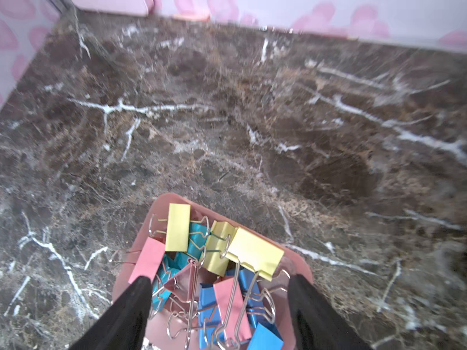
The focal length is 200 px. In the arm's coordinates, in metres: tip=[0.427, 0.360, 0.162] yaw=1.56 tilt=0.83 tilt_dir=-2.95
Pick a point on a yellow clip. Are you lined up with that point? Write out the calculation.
Yellow clip: at (259, 255)
Where the gripper would land if lowered straight down: (241, 268)
Offset right in the picture ≈ 0.019 m
Offset up in the picture ≈ 0.012 m
Picture right, in the arm's axes = (cos(yaw), sin(yaw)) = (cos(1.56), sin(1.56)) = (0.011, 1.000)
Picture up, in the arm's axes = (-sin(yaw), cos(yaw)) = (-1.000, 0.011)
Move = offset right * picture right + offset up * picture up = 0.019 * (0.011, 1.000) + 0.012 * (-1.000, 0.011) = (-0.012, 0.019) m
Goal = tip + move = (0.427, 0.360) + (-0.012, 0.019) = (0.415, 0.379) m
Distance to move = sqrt((-0.012)^2 + 0.019^2) = 0.022 m
Lined up (within 0.02 m)? 0.022 >= 0.02, so no
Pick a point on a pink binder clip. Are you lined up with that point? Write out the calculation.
Pink binder clip: at (152, 254)
Where the gripper would land if lowered straight down: (241, 268)
Offset right in the picture ≈ -0.101 m
Offset up in the picture ≈ 0.012 m
Picture right, in the arm's axes = (cos(yaw), sin(yaw)) = (cos(1.56), sin(1.56)) = (0.011, 1.000)
Picture up, in the arm's axes = (-sin(yaw), cos(yaw)) = (-1.000, 0.011)
Move = offset right * picture right + offset up * picture up = -0.101 * (0.011, 1.000) + 0.012 * (-1.000, 0.011) = (-0.013, -0.101) m
Goal = tip + move = (0.427, 0.360) + (-0.013, -0.101) = (0.414, 0.259) m
Distance to move = sqrt((-0.013)^2 + (-0.101)^2) = 0.102 m
Lined up (within 0.02 m)? 0.102 >= 0.02, so no
